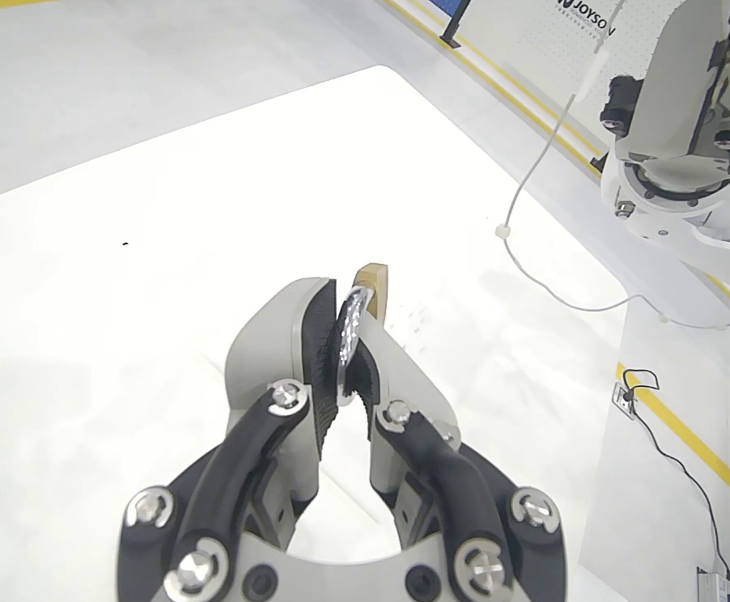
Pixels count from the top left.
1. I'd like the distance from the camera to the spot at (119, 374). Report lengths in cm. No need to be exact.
27 cm.
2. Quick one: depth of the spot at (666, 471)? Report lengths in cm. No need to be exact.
147 cm.
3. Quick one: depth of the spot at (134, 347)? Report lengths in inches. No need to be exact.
11 in.
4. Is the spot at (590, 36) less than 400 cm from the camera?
Yes.
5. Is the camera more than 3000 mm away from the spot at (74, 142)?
No.
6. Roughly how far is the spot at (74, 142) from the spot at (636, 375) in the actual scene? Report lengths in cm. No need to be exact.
232 cm.
